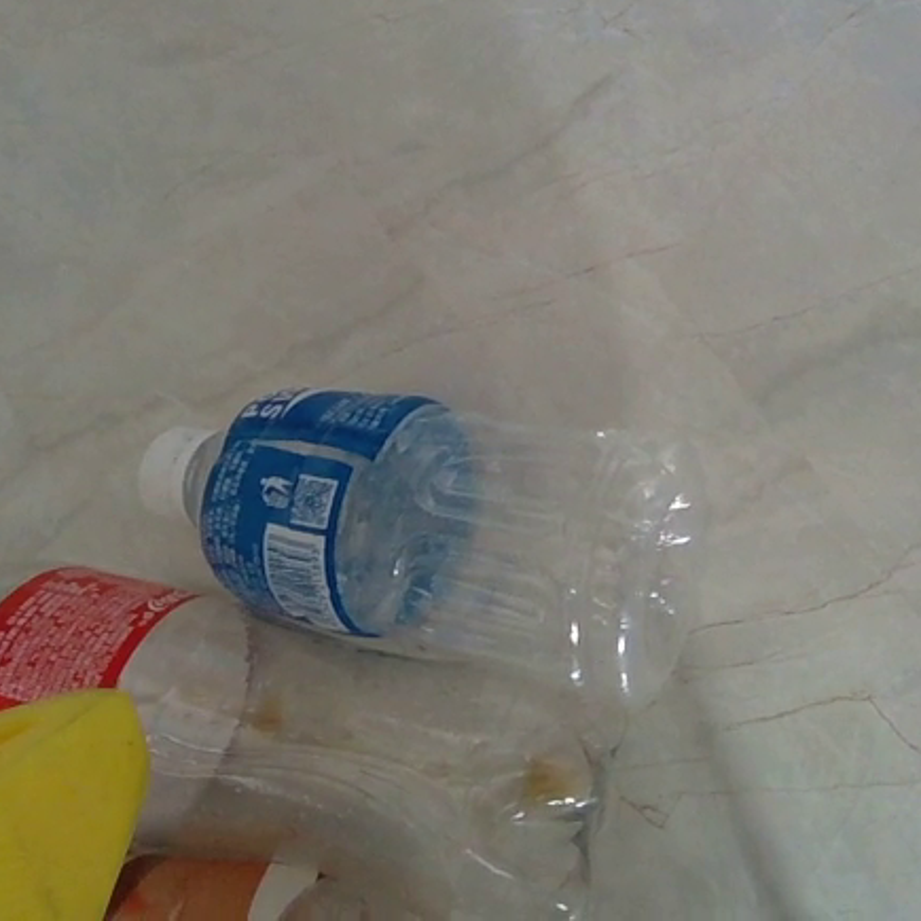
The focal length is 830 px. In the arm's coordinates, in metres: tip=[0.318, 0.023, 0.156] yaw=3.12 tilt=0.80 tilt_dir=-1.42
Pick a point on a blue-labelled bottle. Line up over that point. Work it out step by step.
Blue-labelled bottle: pixel (413, 528)
Where the gripper would land: (630, 713)
Gap right in the image ≈ -0.047 m
Gap up in the image ≈ 0.041 m
Image right, in the arm's axes = (cos(yaw), sin(yaw)) = (cos(3.12), sin(3.12)) = (-1.000, 0.022)
Image up, in the arm's axes = (-sin(yaw), cos(yaw)) = (-0.022, -1.000)
Move = gap right × image right + gap up × image up = -0.047 × (-1.000, 0.022) + 0.041 × (-0.022, -1.000) = (0.046, -0.042) m
Target = tip + move = (0.318, 0.023) + (0.046, -0.042) = (0.364, -0.019) m
Length of the move = √(0.046² + (-0.042)²) = 0.062 m
Already lined up (within 0.02 m)? 0.062 ≥ 0.02, so no
